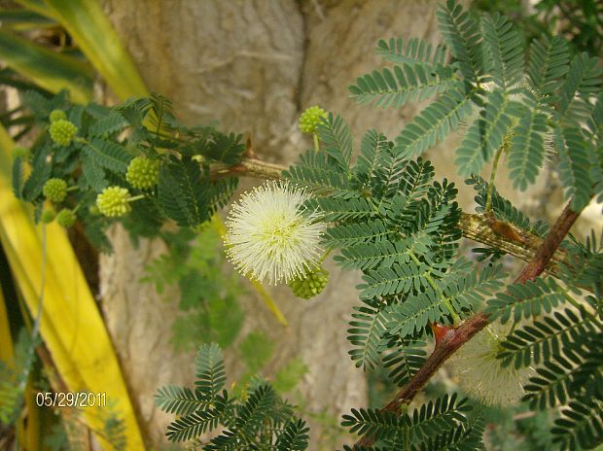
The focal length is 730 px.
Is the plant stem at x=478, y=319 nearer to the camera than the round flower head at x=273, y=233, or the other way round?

The nearer one is the plant stem.

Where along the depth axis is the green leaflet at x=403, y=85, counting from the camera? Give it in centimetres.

The depth is 13.3 centimetres.

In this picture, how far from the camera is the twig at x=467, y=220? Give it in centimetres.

It's about 15.1 centimetres away.

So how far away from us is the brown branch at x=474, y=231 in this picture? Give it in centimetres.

15.0 centimetres, roughly.

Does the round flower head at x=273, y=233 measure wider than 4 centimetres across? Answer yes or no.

no

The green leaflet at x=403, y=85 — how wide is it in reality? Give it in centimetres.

It's about 0.7 centimetres across.

